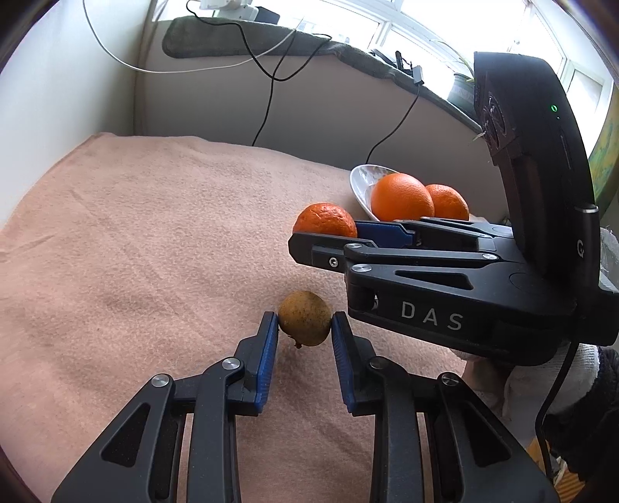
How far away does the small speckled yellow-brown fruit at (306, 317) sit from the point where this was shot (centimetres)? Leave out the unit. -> 11.1
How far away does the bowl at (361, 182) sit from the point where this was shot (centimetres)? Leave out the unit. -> 26.6
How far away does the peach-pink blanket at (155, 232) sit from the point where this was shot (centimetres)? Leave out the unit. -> 15.5
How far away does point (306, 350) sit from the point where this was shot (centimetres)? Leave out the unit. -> 13.6
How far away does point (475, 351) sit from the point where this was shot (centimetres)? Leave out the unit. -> 5.3
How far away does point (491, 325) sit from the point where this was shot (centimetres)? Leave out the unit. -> 4.8
